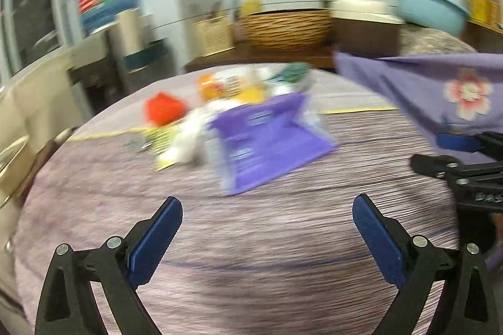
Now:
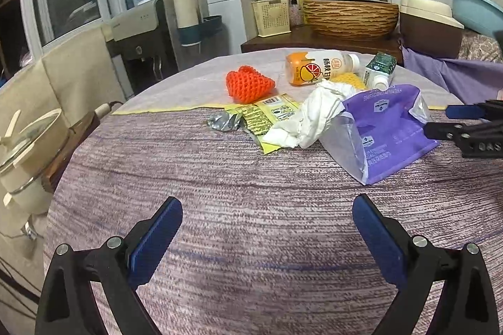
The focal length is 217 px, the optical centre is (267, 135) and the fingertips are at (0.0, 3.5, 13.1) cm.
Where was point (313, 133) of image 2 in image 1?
[188, 150]
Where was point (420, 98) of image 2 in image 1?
[306, 105]
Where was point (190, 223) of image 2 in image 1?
[100, 225]
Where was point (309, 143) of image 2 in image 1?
[188, 158]
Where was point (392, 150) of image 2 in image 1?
[269, 160]
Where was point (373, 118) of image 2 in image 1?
[252, 131]
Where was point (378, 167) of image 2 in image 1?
[249, 178]
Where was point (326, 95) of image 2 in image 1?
[199, 114]
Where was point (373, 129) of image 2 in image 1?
[252, 142]
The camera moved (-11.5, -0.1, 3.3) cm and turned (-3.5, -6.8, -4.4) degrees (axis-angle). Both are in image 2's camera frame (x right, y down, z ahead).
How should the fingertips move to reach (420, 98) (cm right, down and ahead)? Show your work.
Same point in image 1: (306, 105)
Lens distortion: too large to triangulate
Depth by eye ≈ 23.9 cm
Right of the camera ≈ 20.8 cm
Down from the camera ≈ -5.2 cm
Offset = (right, down, depth) - fingertips = (20.8, -5.2, 23.9) - (0.0, 3.5, 13.1) = (20.8, -8.7, 10.8) cm
Is that point where the fingertips would close? no
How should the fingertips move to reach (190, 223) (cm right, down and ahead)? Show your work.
Same point in image 1: (100, 225)
Lens distortion: too large to triangulate
Depth by eye ≈ 18.7 cm
Right of the camera ≈ -7.5 cm
Down from the camera ≈ 8.5 cm
Offset = (right, down, depth) - fingertips = (-7.5, 8.5, 18.7) - (0.0, 3.5, 13.1) = (-7.5, 5.0, 5.6) cm
Is that point where the fingertips would close? no
